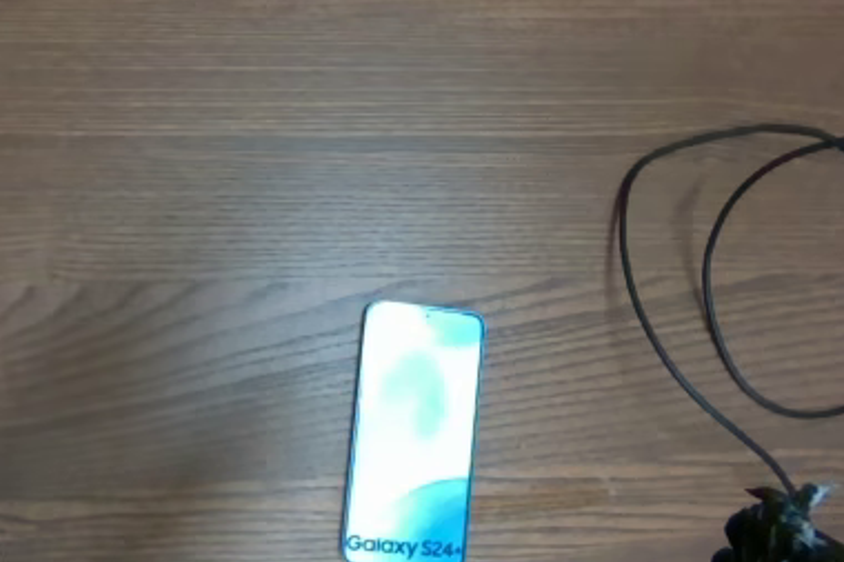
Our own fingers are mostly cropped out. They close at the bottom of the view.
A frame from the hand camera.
Straight-line range from the fingertips to the phone @ x=423, y=340: 35cm.
